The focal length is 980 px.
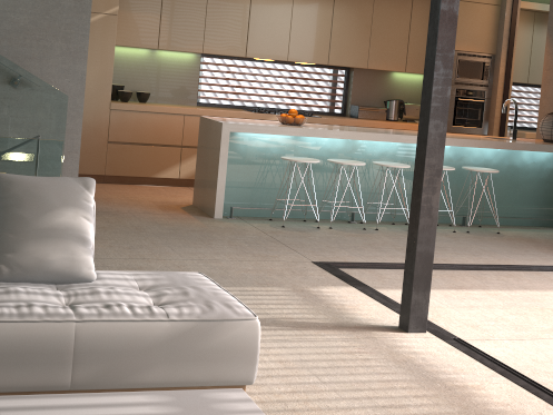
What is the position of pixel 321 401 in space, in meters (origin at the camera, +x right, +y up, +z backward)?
(0.20, -0.86, -4.50)

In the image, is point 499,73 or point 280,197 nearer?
point 280,197

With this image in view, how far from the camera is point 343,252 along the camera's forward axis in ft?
26.7

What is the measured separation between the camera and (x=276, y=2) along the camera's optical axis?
11429 mm

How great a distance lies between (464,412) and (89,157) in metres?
7.05

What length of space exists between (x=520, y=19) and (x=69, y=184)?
30.3ft

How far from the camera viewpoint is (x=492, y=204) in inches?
391

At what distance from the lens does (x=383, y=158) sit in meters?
9.90

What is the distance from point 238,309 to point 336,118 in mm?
7671

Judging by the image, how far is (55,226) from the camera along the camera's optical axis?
4.56m

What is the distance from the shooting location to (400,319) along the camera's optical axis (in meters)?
5.89

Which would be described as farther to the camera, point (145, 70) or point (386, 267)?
point (145, 70)

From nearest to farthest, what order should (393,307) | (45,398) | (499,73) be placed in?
(45,398)
(393,307)
(499,73)

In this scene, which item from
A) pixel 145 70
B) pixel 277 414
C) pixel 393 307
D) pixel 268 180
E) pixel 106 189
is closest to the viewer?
pixel 277 414

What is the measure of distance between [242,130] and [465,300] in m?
3.15

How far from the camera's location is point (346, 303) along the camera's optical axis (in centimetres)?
639

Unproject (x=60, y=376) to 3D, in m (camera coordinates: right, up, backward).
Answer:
(-0.86, -0.67, -4.01)

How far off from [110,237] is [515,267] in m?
3.30

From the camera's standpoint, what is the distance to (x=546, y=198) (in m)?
10.6

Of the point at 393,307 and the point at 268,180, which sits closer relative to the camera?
the point at 393,307

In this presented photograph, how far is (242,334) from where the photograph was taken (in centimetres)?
425

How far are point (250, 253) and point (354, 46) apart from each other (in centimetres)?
486

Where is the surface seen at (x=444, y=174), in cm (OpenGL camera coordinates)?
(166, 33, -971)
